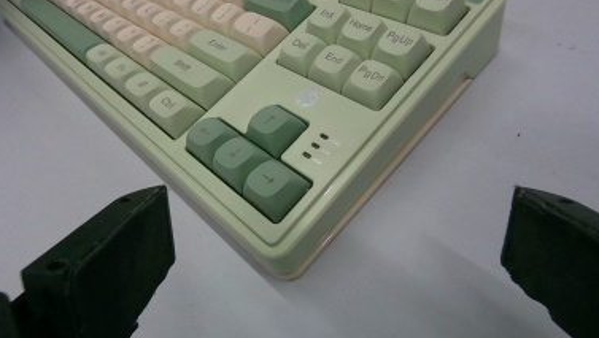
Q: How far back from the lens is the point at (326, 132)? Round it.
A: 0.13 m.
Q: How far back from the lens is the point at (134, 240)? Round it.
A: 0.07 m.
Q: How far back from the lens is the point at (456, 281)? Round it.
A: 0.12 m.
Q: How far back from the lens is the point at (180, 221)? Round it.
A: 0.15 m.
